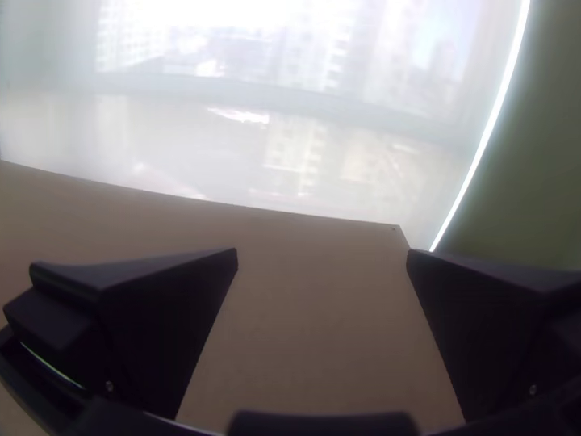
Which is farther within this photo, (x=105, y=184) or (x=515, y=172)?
(x=515, y=172)

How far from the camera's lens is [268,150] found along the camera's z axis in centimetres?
70.2

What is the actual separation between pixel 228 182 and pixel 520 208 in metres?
0.884

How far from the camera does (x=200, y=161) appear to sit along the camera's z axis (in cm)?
72.7

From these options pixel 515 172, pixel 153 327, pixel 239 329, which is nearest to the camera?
pixel 153 327

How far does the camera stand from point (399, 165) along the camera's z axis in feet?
2.333

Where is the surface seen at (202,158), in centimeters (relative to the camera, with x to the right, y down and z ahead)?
(-24.2, -15.6, 72.1)

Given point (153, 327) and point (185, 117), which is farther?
point (185, 117)

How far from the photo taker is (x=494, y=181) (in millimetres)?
704

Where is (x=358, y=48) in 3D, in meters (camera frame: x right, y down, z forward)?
(0.149, -0.385, 0.535)

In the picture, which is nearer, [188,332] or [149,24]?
[188,332]

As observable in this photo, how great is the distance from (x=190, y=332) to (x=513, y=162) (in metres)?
0.897

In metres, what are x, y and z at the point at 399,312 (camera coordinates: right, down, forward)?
(0.166, 0.154, 0.395)

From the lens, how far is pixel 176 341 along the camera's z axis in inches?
2.73

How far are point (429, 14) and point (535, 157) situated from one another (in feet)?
1.640

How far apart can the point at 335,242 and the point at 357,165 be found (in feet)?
0.959

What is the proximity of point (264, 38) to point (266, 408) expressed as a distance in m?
0.678

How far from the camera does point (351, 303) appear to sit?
0.406 meters

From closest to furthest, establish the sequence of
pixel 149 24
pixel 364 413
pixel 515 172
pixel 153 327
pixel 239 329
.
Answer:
pixel 153 327 < pixel 364 413 < pixel 239 329 < pixel 149 24 < pixel 515 172

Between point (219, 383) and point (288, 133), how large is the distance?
573 millimetres

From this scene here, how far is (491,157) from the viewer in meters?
0.663

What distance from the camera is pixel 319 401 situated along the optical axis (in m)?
0.276

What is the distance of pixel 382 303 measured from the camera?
408mm
